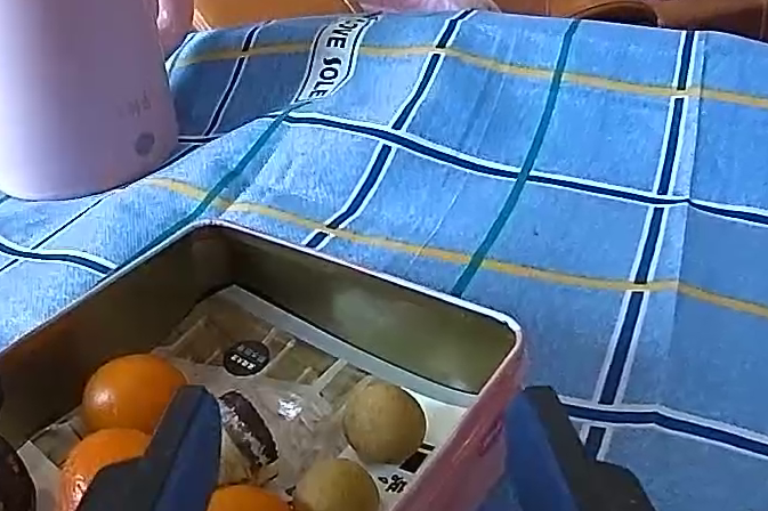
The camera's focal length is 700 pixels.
Question: Scanning the photo from the right edge inward, does the pink kettle at x=75, y=23 show up earlier than the small brown-green round fruit at x=386, y=424? Return JSON.
Answer: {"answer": "no"}

Question: Which side of the pink kettle at x=75, y=23 would you tap to send it toward the middle of the picture, right or left? Return JSON.
Answer: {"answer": "left"}

Question: Towing the small brown-green round fruit at x=386, y=424 and the pink kettle at x=75, y=23 away from the lens together, is the small brown-green round fruit at x=386, y=424 the trailing one? Return JSON.
Answer: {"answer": "yes"}

